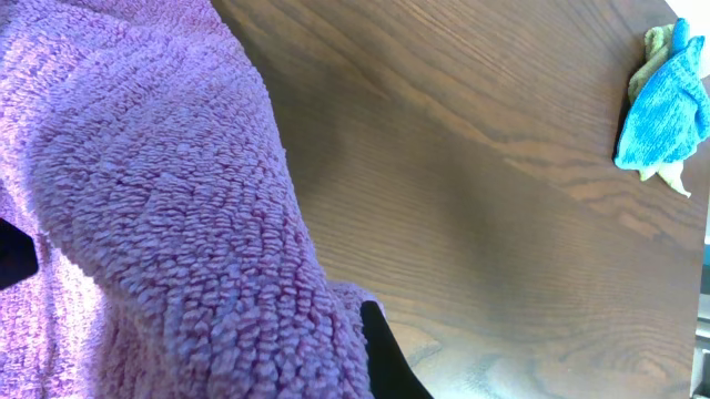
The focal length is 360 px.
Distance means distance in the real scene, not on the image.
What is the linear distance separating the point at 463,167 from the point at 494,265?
9.9 cm

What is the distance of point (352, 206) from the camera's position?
0.267 metres

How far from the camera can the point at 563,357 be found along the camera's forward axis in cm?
39.0

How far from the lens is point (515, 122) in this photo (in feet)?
1.171

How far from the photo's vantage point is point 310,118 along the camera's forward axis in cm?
25.2

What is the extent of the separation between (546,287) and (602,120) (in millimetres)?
222

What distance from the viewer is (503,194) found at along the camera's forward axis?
13.64 inches

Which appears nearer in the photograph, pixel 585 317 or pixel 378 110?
pixel 378 110

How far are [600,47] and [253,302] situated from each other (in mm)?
531

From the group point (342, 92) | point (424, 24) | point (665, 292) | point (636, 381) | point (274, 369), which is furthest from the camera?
point (665, 292)

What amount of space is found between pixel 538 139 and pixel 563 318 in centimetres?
19.8

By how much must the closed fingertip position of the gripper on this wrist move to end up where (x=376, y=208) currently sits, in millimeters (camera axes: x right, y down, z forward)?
(19, -26, 183)

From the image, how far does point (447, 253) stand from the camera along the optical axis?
0.312 metres

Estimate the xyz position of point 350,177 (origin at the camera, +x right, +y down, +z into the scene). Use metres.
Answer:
(-0.001, -0.015, 0.267)

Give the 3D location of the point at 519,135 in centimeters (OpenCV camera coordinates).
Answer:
(16.8, -6.2, 36.0)

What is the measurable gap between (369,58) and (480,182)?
151 mm

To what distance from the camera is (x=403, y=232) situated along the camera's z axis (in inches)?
11.38

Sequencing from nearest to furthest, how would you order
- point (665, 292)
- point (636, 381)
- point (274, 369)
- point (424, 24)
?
1. point (274, 369)
2. point (424, 24)
3. point (636, 381)
4. point (665, 292)

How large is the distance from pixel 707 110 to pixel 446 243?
41.6 centimetres

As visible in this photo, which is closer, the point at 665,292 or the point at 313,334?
the point at 313,334

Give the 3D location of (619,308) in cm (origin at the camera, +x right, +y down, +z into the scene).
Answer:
(33.8, 14.0, 44.9)

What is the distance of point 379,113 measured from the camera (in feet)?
0.919

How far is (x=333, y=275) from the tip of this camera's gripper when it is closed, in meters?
0.166

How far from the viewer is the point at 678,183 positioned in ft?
1.670

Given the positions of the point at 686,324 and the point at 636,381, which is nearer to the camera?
the point at 636,381

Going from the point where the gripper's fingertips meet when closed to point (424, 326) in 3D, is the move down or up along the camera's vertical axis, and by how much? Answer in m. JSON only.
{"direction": "down", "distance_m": 0.072}

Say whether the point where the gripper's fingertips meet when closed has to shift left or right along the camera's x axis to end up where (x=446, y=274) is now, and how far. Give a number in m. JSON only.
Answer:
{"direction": "right", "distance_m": 0.082}
